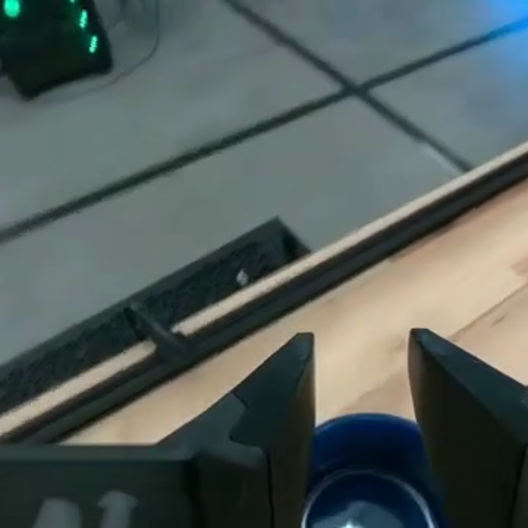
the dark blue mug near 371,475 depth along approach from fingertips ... 12.3 centimetres
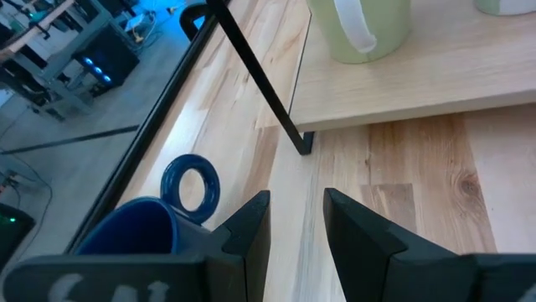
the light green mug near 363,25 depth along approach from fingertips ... 11.0 centimetres
